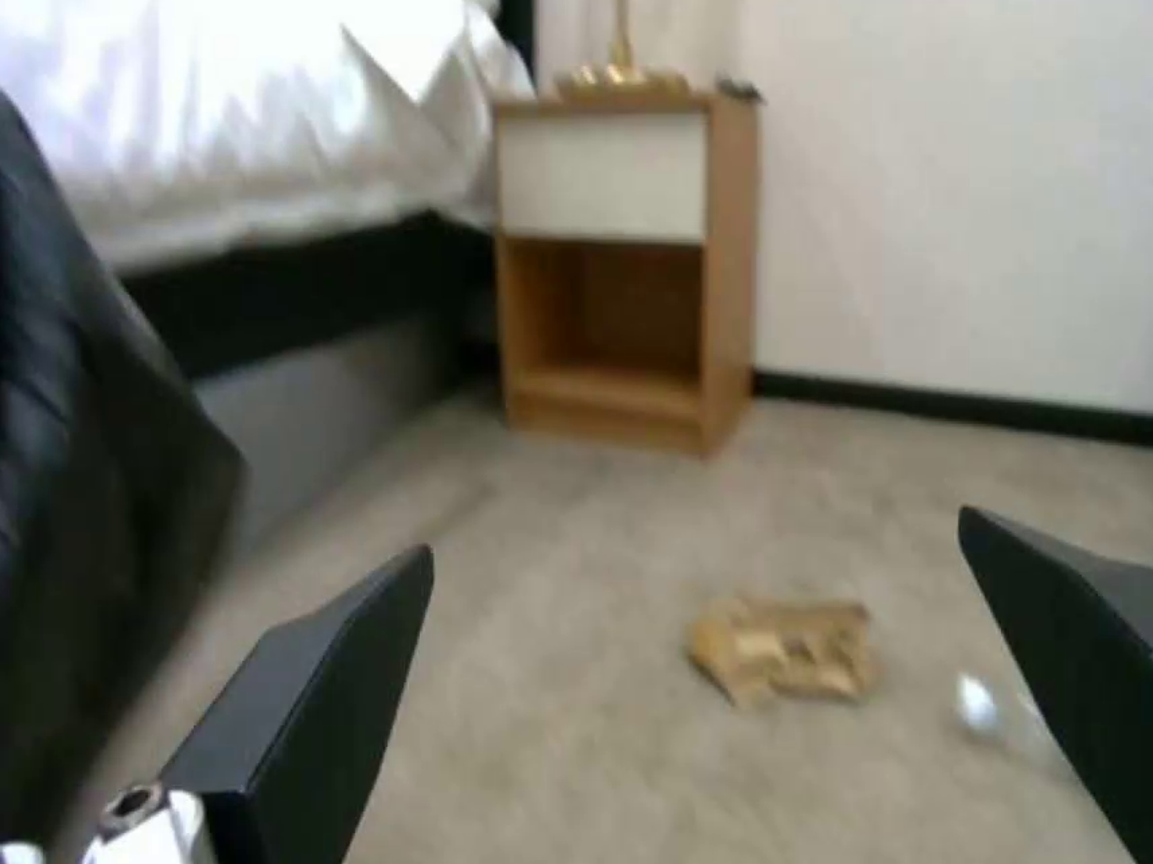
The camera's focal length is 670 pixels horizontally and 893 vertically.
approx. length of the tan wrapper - 17.6 centimetres
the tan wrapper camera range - 64.7 centimetres
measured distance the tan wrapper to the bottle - 18.8 centimetres
